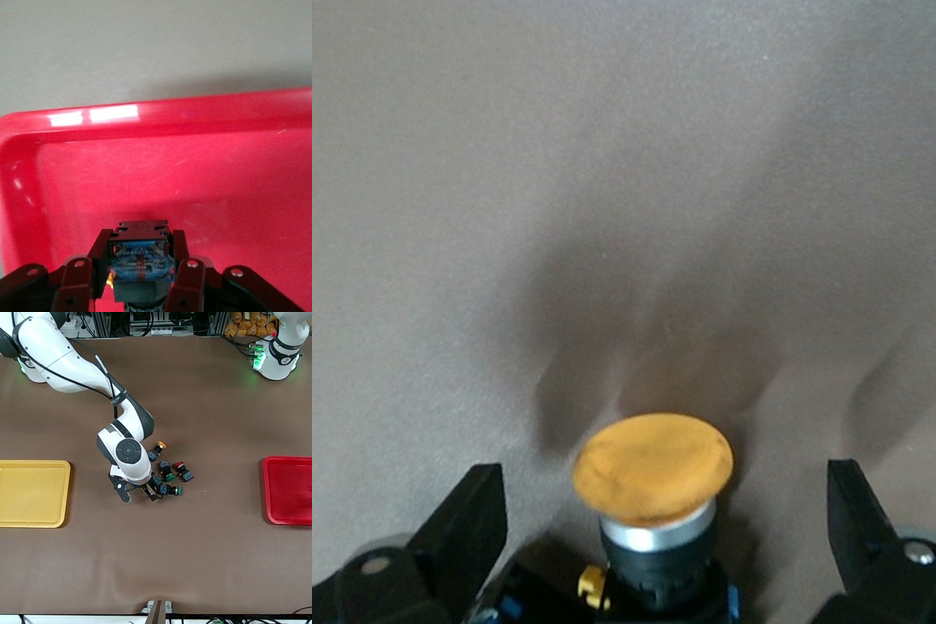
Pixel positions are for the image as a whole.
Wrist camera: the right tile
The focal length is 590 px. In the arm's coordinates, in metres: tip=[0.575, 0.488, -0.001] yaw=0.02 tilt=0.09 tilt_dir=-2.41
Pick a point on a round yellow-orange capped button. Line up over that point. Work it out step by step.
Round yellow-orange capped button: pixel (653, 472)
Spot straight below the gripper: (666, 475)
Error right in the picture ≈ 0.000 m
Error up in the picture ≈ 0.016 m
Picture right, in the arm's axes = (cos(yaw), sin(yaw)) = (cos(0.02), sin(0.02)) = (1.000, 0.020)
Picture up, in the arm's axes = (-sin(yaw), cos(yaw)) = (-0.020, 1.000)
Move = error right × picture right + error up × picture up = 0.000 × (1.000, 0.020) + 0.016 × (-0.020, 1.000) = (0.000, 0.016) m
Target = tip + move = (0.575, 0.488) + (0.000, 0.016) = (0.575, 0.504) m
Length of the move = √(0.000² + 0.016²) = 0.016 m
Already lined up (within 0.02 m)? 0.016 < 0.02, so yes
